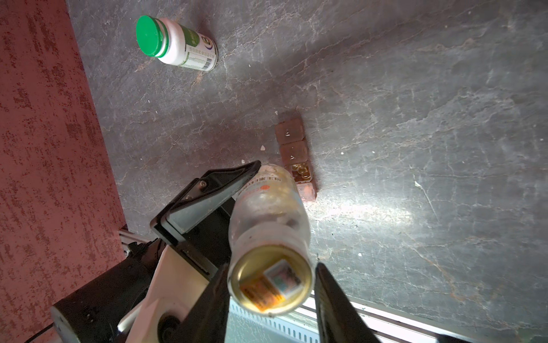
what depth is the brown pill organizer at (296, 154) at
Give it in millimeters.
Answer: 277
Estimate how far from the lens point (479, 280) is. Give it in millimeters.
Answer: 234
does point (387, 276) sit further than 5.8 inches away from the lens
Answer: yep
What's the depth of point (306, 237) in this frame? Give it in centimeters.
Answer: 10.8
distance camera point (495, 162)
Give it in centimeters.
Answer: 20.4
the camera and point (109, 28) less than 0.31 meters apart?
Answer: nope
